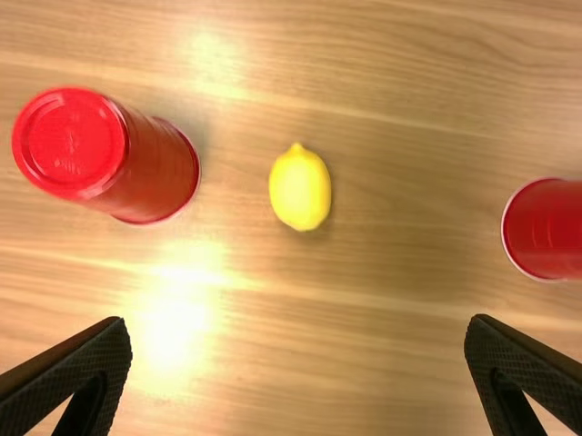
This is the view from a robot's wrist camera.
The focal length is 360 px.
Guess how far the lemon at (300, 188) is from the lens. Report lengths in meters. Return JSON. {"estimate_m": 0.267}
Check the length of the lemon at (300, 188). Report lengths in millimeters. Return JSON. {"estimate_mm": 68}
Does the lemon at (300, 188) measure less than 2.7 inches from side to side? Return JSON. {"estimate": true}
